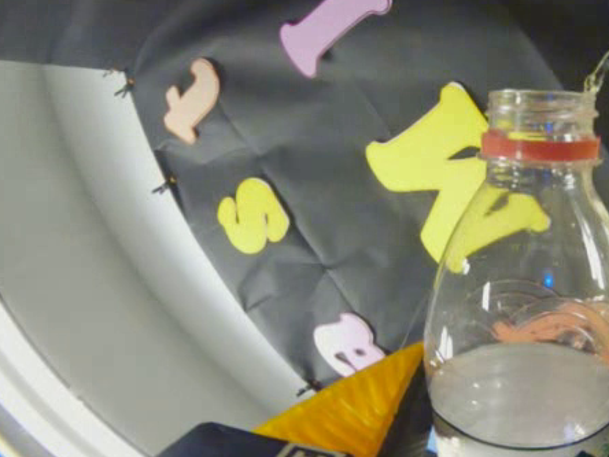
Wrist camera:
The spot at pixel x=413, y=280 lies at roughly 40.3 in from the camera.
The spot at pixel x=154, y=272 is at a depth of 74.0 in.
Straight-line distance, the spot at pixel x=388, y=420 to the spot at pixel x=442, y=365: 0.9 in.
